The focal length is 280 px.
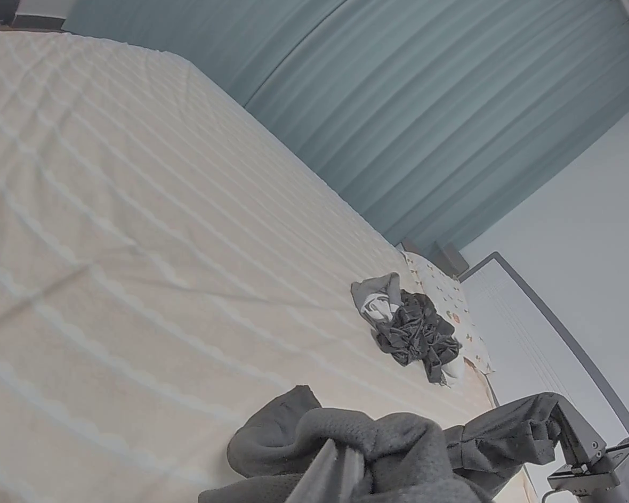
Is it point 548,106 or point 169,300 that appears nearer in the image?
point 169,300

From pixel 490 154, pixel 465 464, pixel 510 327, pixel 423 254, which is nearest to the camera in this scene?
pixel 465 464

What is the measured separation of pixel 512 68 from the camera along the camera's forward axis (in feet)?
4.156

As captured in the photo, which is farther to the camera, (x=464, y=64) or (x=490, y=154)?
(x=490, y=154)

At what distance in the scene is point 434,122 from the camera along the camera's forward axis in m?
1.507

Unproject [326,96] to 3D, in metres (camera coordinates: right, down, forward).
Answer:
(0.044, -0.899, 1.521)

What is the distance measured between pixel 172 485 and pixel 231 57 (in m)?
1.881

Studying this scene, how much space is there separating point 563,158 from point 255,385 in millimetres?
2294

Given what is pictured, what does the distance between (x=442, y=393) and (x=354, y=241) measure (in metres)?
0.642

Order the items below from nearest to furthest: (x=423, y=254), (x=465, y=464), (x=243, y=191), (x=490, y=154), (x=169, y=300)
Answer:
1. (x=465, y=464)
2. (x=169, y=300)
3. (x=243, y=191)
4. (x=490, y=154)
5. (x=423, y=254)

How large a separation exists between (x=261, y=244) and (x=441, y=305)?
85.6cm

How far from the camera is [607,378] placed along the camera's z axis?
1.903 feet

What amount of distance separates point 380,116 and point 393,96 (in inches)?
5.43

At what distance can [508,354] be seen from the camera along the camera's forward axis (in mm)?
1006

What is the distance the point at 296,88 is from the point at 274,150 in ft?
2.053

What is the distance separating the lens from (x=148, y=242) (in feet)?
1.254

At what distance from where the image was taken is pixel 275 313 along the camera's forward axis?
471 mm

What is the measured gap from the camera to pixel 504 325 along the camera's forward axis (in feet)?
3.689

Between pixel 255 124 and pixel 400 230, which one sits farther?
pixel 400 230

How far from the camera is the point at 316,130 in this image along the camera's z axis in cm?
161.7

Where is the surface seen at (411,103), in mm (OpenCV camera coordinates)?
(537, -889, 1474)

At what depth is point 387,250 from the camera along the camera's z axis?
4.441 ft

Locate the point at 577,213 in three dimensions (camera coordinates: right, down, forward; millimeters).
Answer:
(1489, -272, 1160)
